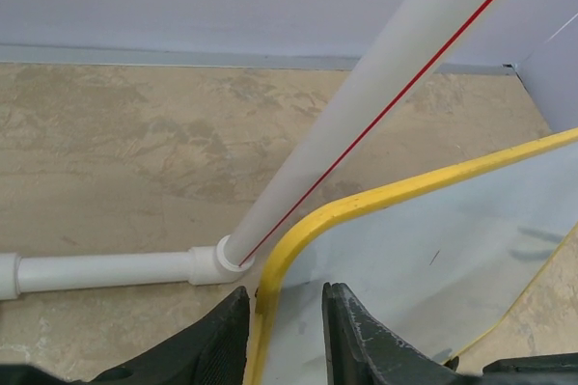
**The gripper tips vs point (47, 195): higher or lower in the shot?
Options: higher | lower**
lower

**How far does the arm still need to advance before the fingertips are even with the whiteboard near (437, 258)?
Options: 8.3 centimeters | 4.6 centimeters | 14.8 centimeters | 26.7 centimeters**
4.6 centimeters

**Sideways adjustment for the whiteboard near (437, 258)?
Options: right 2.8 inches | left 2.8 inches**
right 2.8 inches

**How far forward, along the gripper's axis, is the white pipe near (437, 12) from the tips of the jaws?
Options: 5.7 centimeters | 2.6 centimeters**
5.7 centimeters

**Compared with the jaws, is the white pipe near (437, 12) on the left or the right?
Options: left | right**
right

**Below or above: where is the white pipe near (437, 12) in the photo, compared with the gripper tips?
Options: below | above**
above

